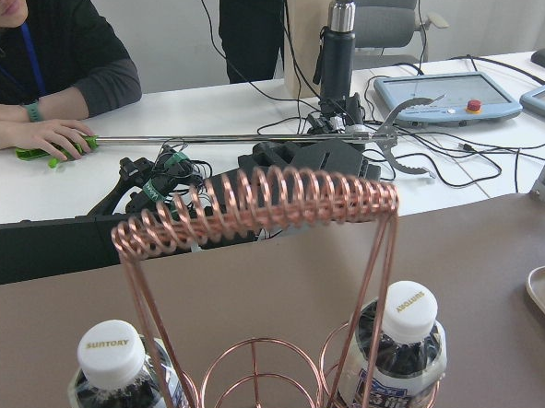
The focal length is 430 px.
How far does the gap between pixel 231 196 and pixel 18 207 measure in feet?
2.575

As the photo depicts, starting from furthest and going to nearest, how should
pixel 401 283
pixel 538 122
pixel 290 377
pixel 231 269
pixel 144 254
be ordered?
pixel 538 122
pixel 231 269
pixel 290 377
pixel 401 283
pixel 144 254

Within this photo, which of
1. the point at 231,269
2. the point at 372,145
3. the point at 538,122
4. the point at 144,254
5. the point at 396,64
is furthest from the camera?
the point at 396,64

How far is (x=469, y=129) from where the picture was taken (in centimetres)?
96.2

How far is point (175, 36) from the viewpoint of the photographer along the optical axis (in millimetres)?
2168

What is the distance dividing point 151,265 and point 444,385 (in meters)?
0.356

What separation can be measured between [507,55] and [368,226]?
1010 millimetres

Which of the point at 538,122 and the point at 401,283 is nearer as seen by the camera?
the point at 401,283

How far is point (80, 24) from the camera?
3.310 feet

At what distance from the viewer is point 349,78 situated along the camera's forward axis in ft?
3.261

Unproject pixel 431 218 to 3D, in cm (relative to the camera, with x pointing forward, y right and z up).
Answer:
(59.3, 22.1, -2.1)

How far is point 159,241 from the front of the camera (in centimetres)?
13.2

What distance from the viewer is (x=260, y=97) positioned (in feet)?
3.589

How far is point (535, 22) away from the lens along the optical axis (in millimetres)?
2362

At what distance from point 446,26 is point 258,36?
99.7 centimetres

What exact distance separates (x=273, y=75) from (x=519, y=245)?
3.301 feet

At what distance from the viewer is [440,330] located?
0.254 metres

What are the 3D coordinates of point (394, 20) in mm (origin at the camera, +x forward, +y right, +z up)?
(1996, 566, 854)

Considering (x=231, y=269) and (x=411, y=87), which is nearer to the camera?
(x=231, y=269)

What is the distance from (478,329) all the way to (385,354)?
0.906 feet

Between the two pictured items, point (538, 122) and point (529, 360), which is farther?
point (538, 122)

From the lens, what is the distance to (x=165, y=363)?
245 millimetres

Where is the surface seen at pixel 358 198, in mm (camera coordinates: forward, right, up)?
(136, 27, 2)
